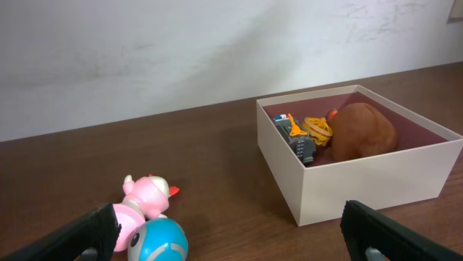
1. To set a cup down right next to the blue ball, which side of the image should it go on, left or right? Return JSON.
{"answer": "left"}
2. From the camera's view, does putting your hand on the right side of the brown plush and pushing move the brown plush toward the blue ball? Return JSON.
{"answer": "yes"}
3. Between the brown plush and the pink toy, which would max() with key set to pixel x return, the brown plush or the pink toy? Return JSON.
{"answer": "the brown plush"}
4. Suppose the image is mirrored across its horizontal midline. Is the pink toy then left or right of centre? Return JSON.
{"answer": "left"}
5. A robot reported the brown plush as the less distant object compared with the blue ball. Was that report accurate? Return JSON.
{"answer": "no"}
